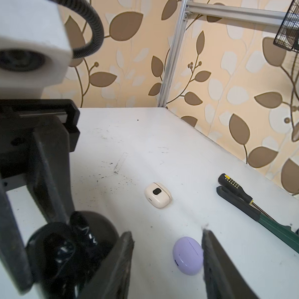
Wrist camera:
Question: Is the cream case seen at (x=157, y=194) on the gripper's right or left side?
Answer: left

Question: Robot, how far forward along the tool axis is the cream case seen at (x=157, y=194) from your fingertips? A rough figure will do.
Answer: 0.19 meters

